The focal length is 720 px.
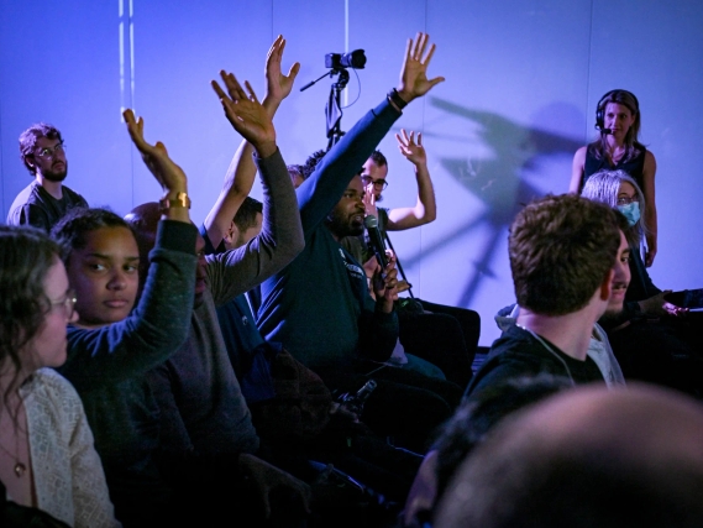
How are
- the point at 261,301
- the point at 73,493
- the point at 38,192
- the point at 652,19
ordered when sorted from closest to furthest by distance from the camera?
1. the point at 73,493
2. the point at 261,301
3. the point at 38,192
4. the point at 652,19

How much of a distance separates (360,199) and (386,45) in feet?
7.95

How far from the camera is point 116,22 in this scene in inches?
191

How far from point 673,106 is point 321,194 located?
3.24 meters

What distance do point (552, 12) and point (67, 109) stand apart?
129 inches

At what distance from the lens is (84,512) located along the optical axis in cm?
118

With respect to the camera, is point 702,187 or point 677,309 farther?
point 702,187

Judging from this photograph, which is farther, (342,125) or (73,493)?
(342,125)

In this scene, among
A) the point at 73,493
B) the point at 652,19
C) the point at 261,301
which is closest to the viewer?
the point at 73,493

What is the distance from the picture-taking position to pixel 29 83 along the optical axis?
4.88 m

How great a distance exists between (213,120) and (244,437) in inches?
140

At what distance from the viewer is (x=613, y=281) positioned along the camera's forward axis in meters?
1.53

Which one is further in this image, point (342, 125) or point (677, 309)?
point (342, 125)

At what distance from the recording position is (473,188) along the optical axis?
15.5 feet

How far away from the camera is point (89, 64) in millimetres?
4863

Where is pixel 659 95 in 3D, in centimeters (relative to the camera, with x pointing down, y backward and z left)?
(-105, -450, -192)

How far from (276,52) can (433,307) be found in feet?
5.43

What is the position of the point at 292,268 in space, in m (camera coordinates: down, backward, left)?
(0.02, -2.33, 0.19)

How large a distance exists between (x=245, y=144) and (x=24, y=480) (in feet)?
4.32

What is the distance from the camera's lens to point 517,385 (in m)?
0.96

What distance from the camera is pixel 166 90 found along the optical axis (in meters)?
4.87

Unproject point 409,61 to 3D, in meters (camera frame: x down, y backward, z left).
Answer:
(-0.66, -2.33, -0.19)

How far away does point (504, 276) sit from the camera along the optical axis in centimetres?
476
